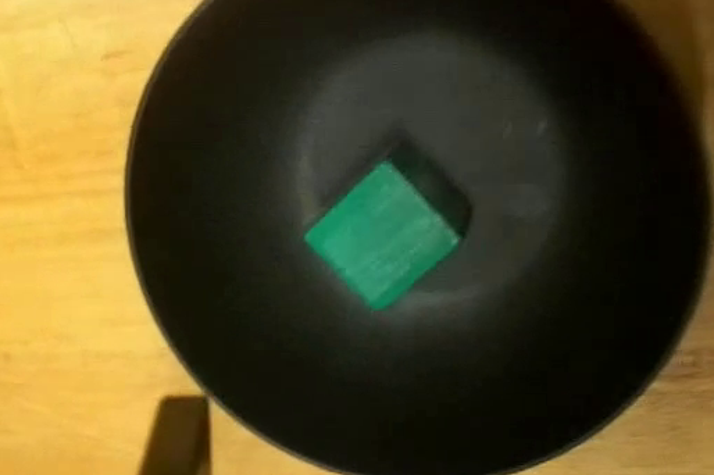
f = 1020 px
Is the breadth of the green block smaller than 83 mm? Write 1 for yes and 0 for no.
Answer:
1
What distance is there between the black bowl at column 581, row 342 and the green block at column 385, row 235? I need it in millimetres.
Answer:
74
